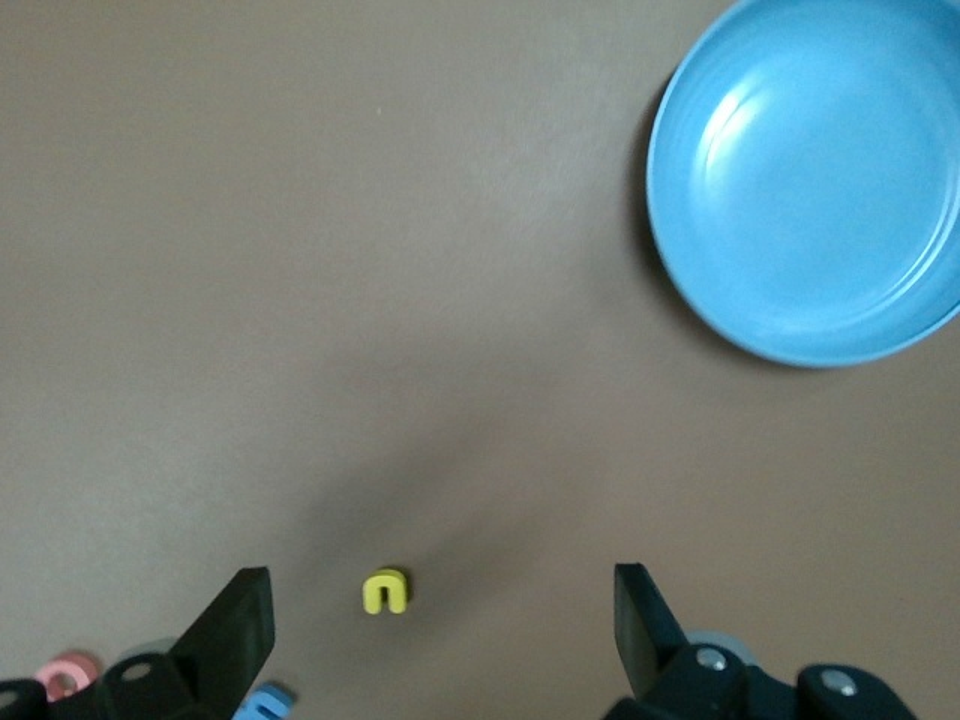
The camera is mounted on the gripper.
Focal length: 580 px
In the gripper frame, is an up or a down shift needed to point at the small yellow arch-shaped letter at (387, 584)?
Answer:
down
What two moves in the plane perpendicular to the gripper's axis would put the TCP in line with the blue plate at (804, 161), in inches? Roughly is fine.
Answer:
7 to the right, then 6 up
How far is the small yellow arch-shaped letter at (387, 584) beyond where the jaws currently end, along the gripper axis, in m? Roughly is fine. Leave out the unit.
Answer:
0.16
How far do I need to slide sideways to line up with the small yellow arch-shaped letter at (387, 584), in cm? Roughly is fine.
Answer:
4 to the left
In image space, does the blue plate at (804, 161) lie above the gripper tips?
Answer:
yes
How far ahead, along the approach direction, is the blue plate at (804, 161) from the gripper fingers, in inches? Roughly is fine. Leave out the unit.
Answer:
6
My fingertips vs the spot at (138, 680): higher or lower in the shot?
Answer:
higher
